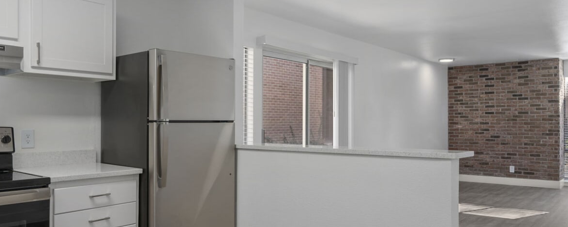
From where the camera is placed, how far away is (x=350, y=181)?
106 inches

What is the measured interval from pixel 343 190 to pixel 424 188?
50 cm

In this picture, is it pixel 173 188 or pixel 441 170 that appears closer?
pixel 441 170

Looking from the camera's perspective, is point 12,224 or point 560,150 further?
point 560,150

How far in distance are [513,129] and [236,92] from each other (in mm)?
6417

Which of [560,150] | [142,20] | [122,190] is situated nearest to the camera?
[122,190]

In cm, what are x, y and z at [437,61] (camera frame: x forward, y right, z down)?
(811, 266, -90)

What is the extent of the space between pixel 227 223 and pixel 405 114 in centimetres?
483

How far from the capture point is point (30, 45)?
258 centimetres

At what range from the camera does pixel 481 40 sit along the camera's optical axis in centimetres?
605

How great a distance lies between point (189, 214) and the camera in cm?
298

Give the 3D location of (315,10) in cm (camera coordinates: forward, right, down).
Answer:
(456, 30, -100)

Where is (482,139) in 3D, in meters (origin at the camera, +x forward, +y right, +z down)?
(8.48, 3.59, 0.47)

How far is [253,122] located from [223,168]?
4.74 feet

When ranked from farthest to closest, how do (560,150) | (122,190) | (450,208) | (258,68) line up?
(560,150) > (258,68) > (122,190) > (450,208)

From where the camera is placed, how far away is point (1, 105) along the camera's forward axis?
2742mm

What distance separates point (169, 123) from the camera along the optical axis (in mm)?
2836

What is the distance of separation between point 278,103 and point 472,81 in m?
5.01

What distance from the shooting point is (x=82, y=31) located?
2.80m

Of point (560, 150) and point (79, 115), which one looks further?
point (560, 150)

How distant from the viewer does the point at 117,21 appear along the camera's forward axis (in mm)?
3295

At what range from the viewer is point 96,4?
288cm

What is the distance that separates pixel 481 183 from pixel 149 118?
7.05 meters
